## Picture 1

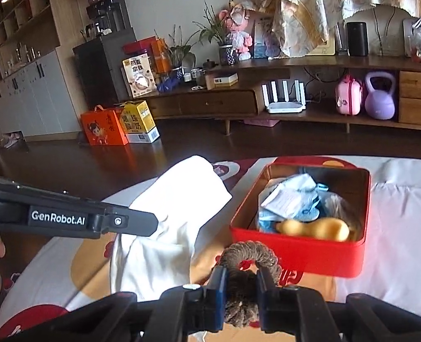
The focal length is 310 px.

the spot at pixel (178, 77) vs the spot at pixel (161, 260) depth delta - 205 cm.
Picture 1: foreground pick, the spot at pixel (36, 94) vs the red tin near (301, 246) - The red tin near (301, 246).
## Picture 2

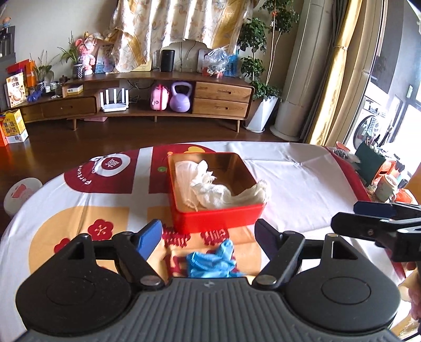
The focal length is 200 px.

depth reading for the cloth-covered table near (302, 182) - 55 cm.
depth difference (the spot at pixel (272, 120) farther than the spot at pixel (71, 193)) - 165 cm.
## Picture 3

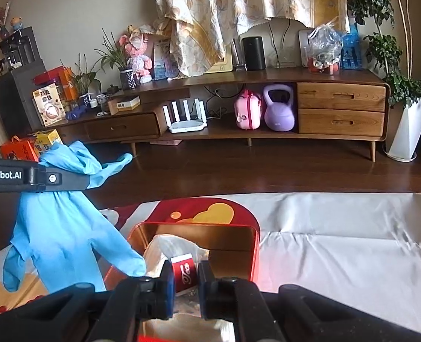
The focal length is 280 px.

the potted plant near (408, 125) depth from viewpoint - 126 cm.
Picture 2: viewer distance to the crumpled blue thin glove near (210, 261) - 30 cm.
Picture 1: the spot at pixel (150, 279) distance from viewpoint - 22 cm.
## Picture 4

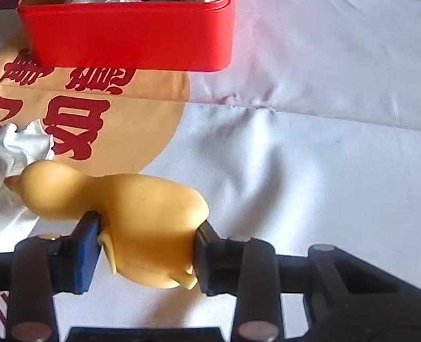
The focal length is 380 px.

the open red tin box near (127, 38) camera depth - 28 cm.
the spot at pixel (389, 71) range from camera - 30 cm.
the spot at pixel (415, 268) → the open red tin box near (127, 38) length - 26 cm.
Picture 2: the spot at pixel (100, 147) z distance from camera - 135 cm.
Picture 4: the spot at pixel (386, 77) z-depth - 30 cm.
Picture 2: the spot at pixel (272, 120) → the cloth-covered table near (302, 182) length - 165 cm.
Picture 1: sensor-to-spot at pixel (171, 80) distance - 228 cm.
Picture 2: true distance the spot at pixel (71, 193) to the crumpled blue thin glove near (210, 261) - 35 cm.
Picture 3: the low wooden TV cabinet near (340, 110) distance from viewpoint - 135 cm.
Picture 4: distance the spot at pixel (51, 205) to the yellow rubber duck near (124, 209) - 4 cm.
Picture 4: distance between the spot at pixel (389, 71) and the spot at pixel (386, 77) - 1 cm.
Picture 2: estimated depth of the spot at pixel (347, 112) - 146 cm.
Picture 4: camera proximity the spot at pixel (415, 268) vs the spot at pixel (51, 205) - The spot at pixel (51, 205).
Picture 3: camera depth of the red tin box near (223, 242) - 39 cm.
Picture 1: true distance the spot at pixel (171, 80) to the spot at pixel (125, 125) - 49 cm.
